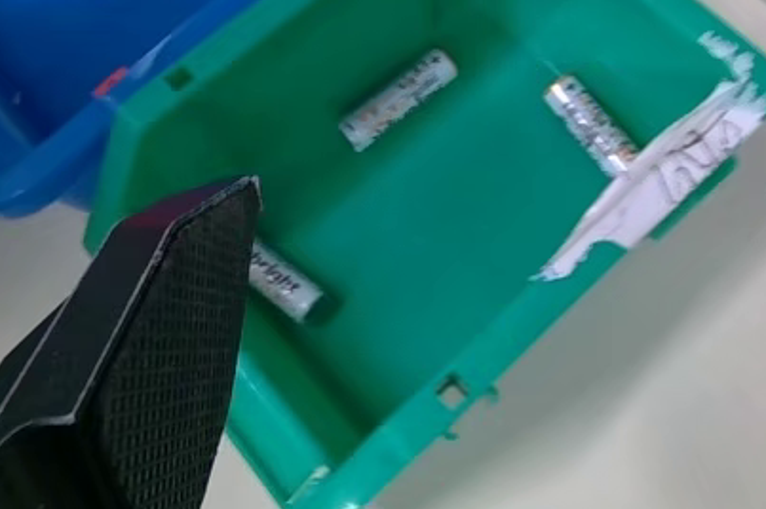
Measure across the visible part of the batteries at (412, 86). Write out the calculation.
Real span: about 4.8 cm
Endpoints: (346, 140), (450, 57)
Apparent span = sqrt((450 - 346)^2 + (140 - 57)^2) = 133 px
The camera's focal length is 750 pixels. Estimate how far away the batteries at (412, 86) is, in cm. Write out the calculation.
Depth = focal length * real span / apparent span = 750 * 4.8 / 133 = 27.1 cm
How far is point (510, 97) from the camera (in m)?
0.267
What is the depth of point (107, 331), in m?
0.063
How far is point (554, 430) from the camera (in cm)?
22.9
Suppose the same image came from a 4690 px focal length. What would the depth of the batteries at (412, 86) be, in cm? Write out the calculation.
Depth = focal length * real span / apparent span = 4690 * 4.8 / 133 = 169.3 cm
